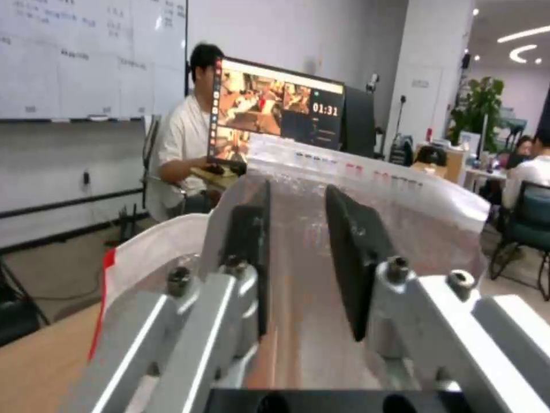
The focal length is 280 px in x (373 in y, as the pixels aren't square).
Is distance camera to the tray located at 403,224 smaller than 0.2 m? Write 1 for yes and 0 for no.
0
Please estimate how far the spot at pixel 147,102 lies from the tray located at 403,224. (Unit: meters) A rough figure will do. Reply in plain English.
Close to 2.9 m.
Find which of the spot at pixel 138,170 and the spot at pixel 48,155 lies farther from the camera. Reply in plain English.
I think the spot at pixel 138,170.
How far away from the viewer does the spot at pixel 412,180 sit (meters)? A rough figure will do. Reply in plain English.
I'd say 0.3 m.
